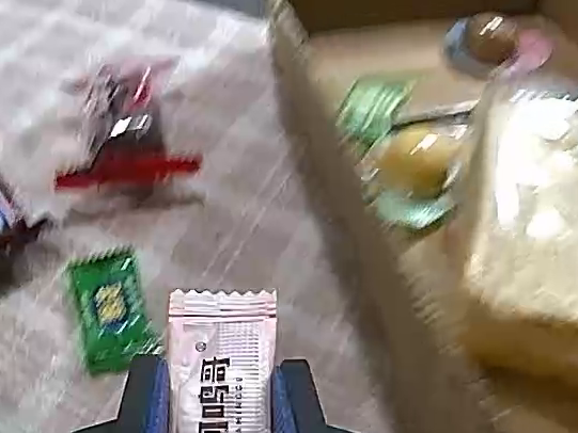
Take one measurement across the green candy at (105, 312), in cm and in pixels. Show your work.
Actual size ≈ 2.3 cm
Endpoints: (78, 321), (144, 301)
Size in the image = √((144 - 78)² + (321 - 301)²) = 69 px
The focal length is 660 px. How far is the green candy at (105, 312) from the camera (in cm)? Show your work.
Depth = focal length · actual size / size in the image = 660 · 2.3 / 69 = 22.0 cm
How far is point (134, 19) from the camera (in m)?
0.34
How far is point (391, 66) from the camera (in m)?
0.29
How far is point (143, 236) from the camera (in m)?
0.24
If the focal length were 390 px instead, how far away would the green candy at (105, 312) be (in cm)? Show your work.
Depth = focal length · actual size / size in the image = 390 · 2.3 / 69 = 13.0 cm
